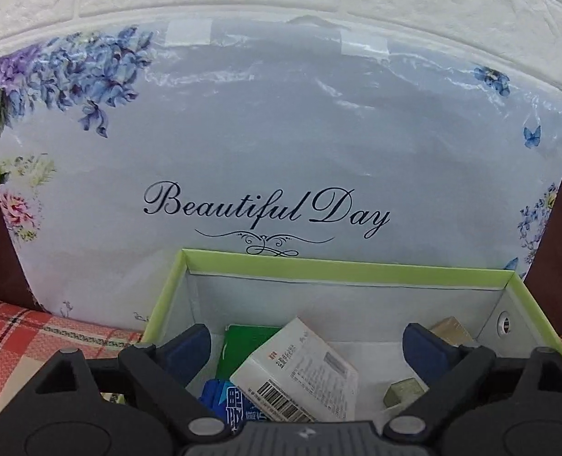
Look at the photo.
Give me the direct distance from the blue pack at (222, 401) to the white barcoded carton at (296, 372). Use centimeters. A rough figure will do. The white barcoded carton at (296, 372) lies at a distance from the blue pack at (222, 401) of about 5 centimeters.
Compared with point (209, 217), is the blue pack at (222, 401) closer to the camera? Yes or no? yes
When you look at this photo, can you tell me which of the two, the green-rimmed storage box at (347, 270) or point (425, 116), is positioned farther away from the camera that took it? Of the green-rimmed storage box at (347, 270) and point (425, 116), the camera is farther from the green-rimmed storage box at (347, 270).
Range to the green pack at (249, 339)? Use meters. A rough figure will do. Seen from the camera, the green pack at (249, 339) lies at a depth of 0.27 meters.
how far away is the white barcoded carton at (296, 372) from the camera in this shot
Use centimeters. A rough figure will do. Measured from the camera, the white barcoded carton at (296, 372) is 17 centimeters away.
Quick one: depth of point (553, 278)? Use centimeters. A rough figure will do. Point (553, 278) has a depth from the camera of 26 centimeters.
